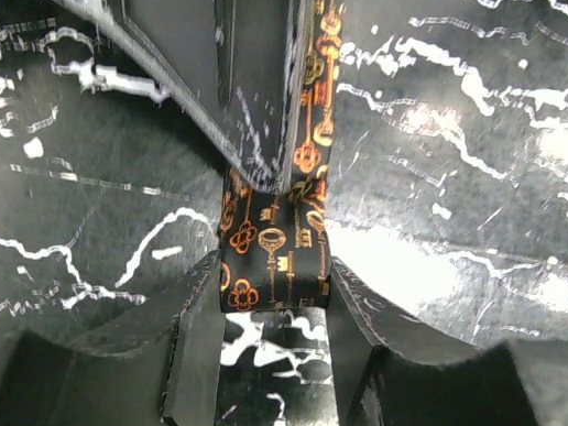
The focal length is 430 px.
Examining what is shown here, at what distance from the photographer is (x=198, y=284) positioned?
0.110 m

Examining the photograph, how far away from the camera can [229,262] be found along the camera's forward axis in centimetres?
13.6

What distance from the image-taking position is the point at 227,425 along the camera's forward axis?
15.6cm

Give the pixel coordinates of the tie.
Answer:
(272, 240)

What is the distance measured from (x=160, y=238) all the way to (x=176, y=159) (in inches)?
1.26

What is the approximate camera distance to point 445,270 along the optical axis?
179 mm

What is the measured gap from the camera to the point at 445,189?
0.185 m

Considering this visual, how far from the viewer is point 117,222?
16.3 cm

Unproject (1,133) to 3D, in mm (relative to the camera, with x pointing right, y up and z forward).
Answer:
(-108, 30, 163)

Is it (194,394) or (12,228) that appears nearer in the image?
(194,394)

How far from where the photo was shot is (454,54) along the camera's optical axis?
19.8cm

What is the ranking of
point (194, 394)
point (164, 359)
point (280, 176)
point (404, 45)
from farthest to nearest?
1. point (404, 45)
2. point (280, 176)
3. point (194, 394)
4. point (164, 359)

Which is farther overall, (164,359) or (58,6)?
(58,6)

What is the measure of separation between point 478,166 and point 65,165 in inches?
6.77

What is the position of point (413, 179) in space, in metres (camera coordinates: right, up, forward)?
(0.055, 0.014, 0.184)

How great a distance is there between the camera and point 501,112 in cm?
19.6

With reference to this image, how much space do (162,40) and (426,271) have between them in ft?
0.432

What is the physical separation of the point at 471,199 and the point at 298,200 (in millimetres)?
86
